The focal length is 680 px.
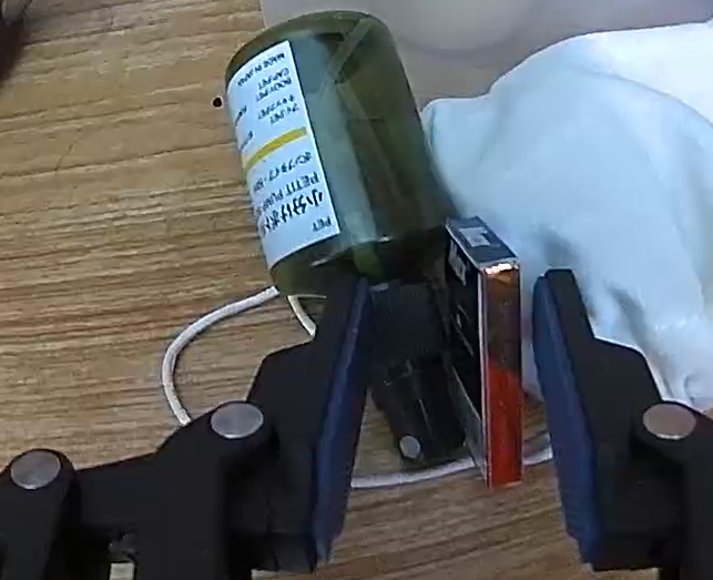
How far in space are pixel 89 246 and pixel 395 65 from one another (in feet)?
0.308

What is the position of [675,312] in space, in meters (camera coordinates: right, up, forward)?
(0.056, -0.006, 0.111)

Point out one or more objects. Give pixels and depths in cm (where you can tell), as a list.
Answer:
- white drawstring pouch (658, 203): 11.9 cm
- small box (499, 358): 11.0 cm
- green bottle (336, 159): 12.8 cm
- white cable (169, 362)

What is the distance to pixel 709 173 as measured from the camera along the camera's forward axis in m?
0.119

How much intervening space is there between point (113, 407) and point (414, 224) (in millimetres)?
83

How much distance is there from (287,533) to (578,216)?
0.261 feet

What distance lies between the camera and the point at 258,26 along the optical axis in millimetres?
208

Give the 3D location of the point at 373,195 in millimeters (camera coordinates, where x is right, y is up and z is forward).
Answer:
(3, 18, 127)

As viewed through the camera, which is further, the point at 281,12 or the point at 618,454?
the point at 281,12

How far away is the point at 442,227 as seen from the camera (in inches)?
5.05

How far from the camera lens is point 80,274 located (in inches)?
6.58

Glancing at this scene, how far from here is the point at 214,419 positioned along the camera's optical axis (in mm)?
85

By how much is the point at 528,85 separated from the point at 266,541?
11.1cm

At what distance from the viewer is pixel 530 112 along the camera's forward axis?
5.38 inches

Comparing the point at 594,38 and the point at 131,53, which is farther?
the point at 131,53

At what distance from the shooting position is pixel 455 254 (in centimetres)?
12.0

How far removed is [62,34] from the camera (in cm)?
20.7

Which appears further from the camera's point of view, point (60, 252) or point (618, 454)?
point (60, 252)
